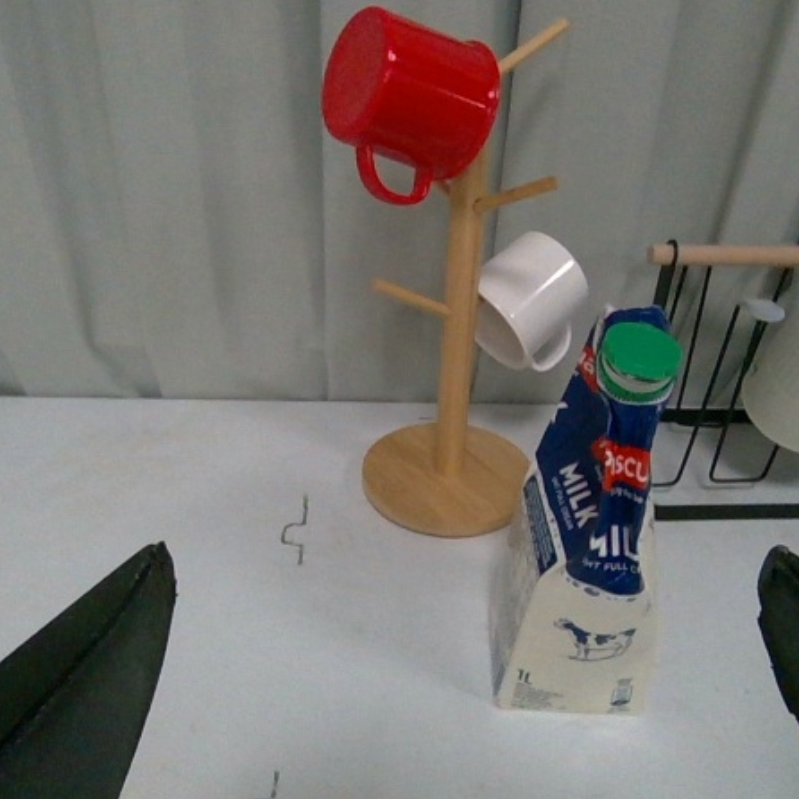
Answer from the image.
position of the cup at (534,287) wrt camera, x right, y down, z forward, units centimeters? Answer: (9.3, -7.2, 45.5)
